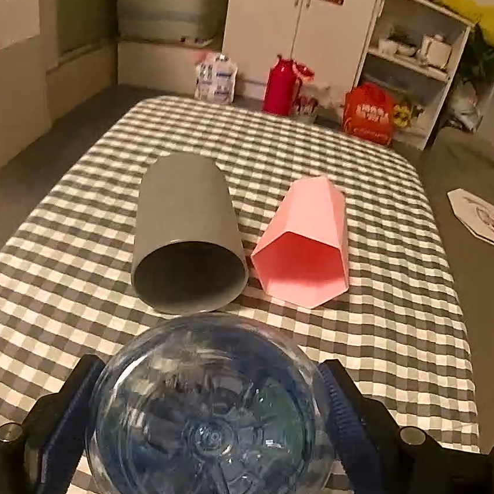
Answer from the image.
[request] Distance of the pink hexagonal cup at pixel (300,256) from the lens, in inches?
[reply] The depth is 9.9 in.
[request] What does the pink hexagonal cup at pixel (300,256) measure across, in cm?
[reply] Somewhere near 5.8 cm.
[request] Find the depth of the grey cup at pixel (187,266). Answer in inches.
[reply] It's 10.2 in away.
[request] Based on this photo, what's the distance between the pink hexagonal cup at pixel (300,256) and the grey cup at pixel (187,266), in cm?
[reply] That's roughly 8.1 cm.
